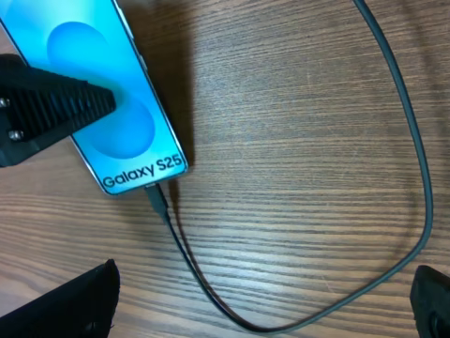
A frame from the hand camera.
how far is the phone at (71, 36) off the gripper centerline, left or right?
For the phone at (71, 36): 124mm left.
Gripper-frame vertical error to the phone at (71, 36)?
You'd move 68mm up.
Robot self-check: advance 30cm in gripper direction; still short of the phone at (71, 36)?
No
